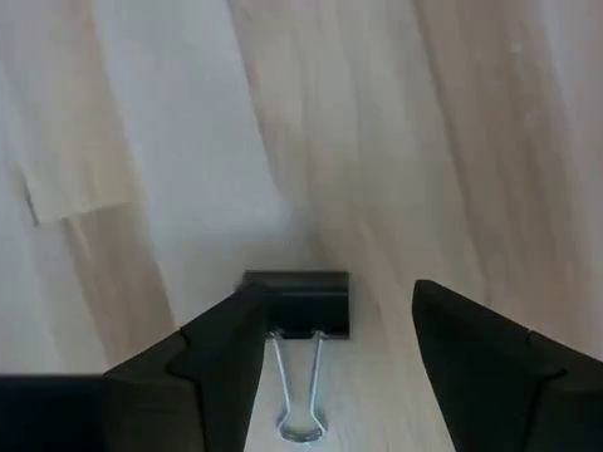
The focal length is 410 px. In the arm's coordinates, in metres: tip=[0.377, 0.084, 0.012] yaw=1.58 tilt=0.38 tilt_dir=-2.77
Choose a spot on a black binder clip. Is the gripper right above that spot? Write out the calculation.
Black binder clip: pixel (297, 305)
Spot straight below the gripper: (344, 296)
Error right in the image ≈ -0.014 m
Error up in the image ≈ -0.002 m
Image right, in the arm's axes = (cos(yaw), sin(yaw)) = (cos(1.58), sin(1.58)) = (-0.009, 1.000)
Image up, in the arm's axes = (-sin(yaw), cos(yaw)) = (-1.000, -0.009)
Move = error right × image right + error up × image up = -0.014 × (-0.009, 1.000) + (-0.002) × (-1.000, -0.009) = (0.002, -0.014) m
Goal = tip + move = (0.377, 0.084) + (0.002, -0.014) = (0.379, 0.070) m
Distance to move = √(0.002² + (-0.014)²) = 0.014 m
Lined up (within 0.02 m)? 0.014 < 0.02, so yes
